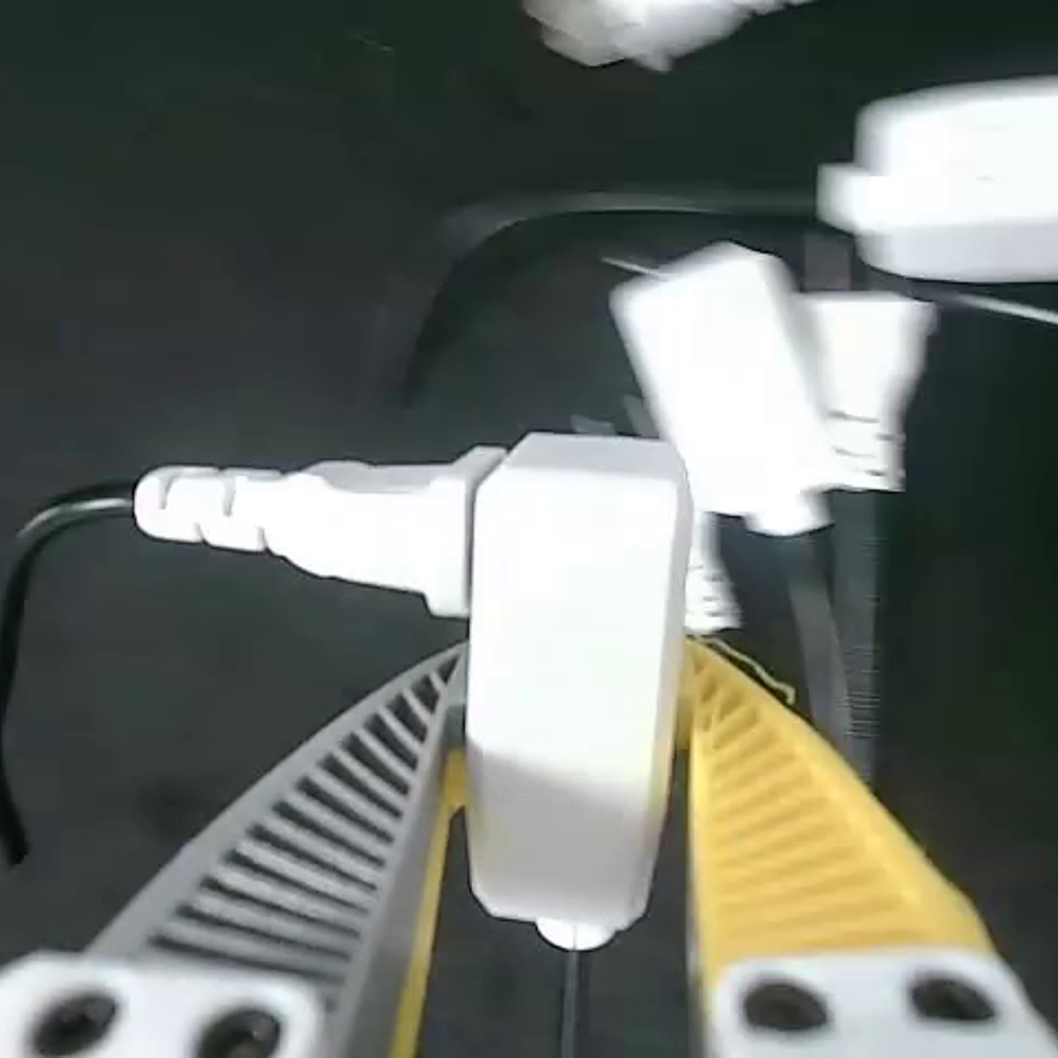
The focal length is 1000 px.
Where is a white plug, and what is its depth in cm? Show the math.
Pixel: (1001, 181)
Edge pixels: (994, 85), (1000, 282)
Size in pixels = √((1000 − 994)² + (282 − 85)²) = 197 px
Real size ≈ 3.6 cm
Distance from the camera = focal length × real size / size in pixels = 1000 × 3.6 / 197 = 18.3 cm
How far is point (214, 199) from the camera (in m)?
0.273
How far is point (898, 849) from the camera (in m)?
0.093
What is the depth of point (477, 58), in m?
0.246
